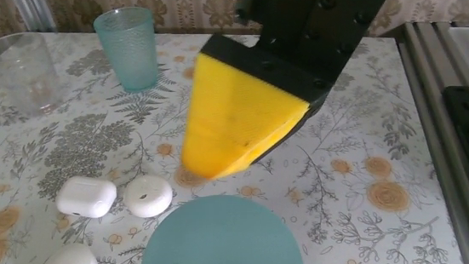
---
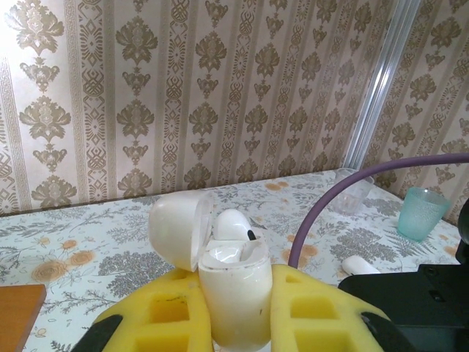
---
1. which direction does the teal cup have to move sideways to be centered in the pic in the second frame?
left
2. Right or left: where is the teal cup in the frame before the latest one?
left
